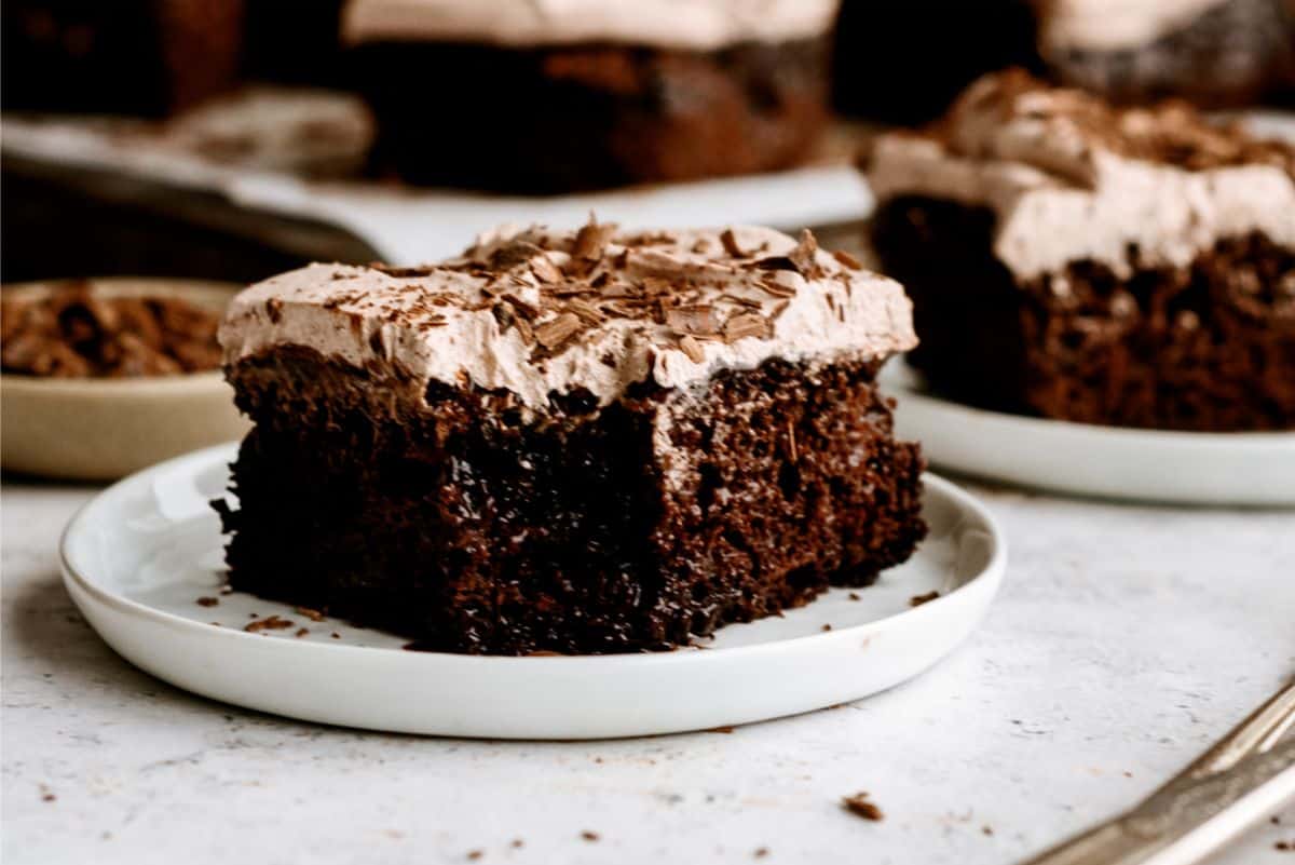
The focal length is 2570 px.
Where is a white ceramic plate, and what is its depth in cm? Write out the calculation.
Location: (501, 697)
Opposite edges: (73, 599), (954, 645)
Span in the image = sqrt((954 - 73)**2 + (645 - 599)**2) = 882 px
Actual span ~ 14.4 cm
Distance from the camera = focal length * actual span / span in the image = 2570 * 14.4 / 882 = 42.0 cm
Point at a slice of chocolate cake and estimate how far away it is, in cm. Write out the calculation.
Location: (569, 435)
Opposite edges: (237, 461), (889, 420)
Span in the image = sqrt((889 - 237)**2 + (461 - 420)**2) = 653 px
Actual span ~ 11.2 cm
Distance from the camera = focal length * actual span / span in the image = 2570 * 11.2 / 653 = 44.1 cm
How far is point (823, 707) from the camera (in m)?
0.43
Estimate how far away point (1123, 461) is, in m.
0.55
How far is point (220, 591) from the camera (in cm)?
46.7
